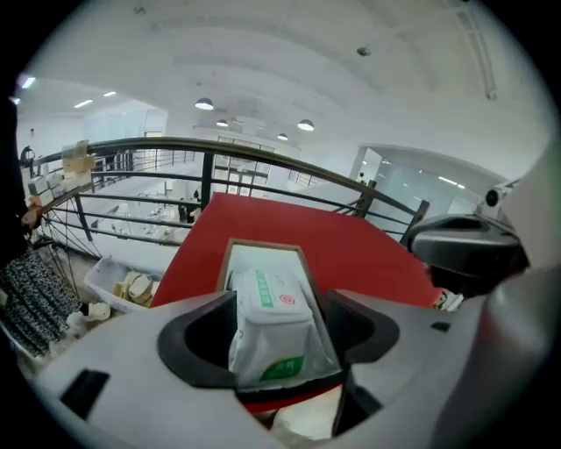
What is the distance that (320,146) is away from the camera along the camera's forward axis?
502.2 centimetres

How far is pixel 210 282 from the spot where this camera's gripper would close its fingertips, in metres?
0.211

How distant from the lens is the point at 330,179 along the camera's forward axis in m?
0.977

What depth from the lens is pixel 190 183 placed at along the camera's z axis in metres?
6.020

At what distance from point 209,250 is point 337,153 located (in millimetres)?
5039

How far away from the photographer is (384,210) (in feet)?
13.025

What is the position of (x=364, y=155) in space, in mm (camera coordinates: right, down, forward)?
(2540, -2162, 3448)

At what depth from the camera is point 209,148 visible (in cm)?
64.7

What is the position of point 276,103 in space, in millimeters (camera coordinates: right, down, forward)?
(-234, -4782, 4119)

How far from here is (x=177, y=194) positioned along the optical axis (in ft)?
18.229

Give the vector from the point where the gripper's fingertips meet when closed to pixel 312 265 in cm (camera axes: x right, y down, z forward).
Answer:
(8.0, 6.4, 26.1)

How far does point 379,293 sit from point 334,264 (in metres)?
0.168

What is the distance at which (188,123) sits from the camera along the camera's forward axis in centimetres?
424.5

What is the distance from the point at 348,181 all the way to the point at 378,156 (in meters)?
4.680

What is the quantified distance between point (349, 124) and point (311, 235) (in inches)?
187.72

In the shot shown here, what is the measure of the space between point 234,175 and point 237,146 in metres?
7.857

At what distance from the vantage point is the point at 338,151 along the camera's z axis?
159.09 inches

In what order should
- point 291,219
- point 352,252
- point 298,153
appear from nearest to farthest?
point 352,252, point 291,219, point 298,153

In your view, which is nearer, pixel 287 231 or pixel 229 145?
pixel 287 231

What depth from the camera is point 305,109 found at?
4.117 m

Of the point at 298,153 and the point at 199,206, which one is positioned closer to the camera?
the point at 199,206

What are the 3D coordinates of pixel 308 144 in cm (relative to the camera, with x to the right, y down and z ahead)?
(131.2, -401.0, 588.3)

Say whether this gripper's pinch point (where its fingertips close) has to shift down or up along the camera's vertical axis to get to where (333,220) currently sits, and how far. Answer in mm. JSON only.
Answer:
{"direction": "up", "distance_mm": 82}

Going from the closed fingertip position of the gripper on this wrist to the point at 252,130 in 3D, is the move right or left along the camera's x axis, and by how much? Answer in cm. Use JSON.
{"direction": "left", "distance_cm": 145.1}

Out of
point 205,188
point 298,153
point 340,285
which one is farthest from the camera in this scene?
point 298,153

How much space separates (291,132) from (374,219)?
5.641m

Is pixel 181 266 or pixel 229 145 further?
pixel 229 145
